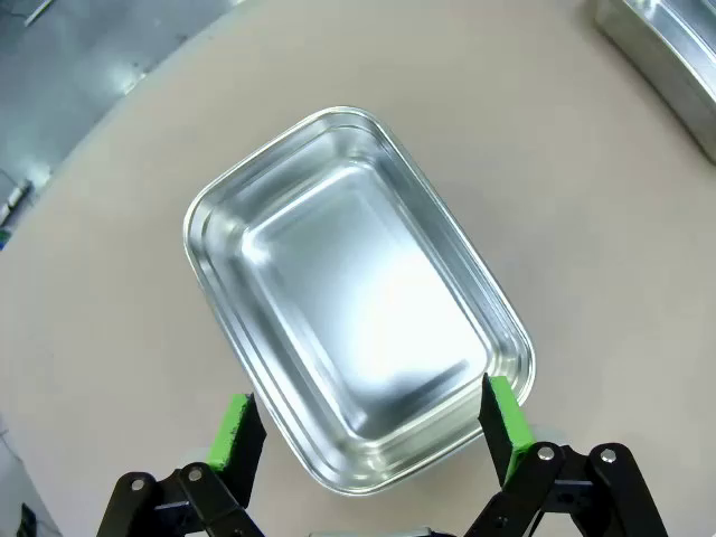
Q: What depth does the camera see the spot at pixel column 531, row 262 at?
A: 239mm
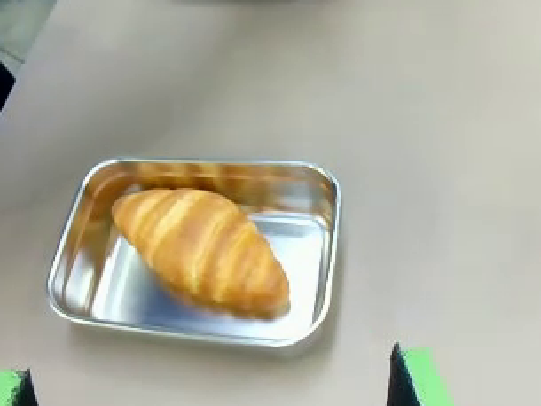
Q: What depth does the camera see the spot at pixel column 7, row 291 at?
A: 469mm
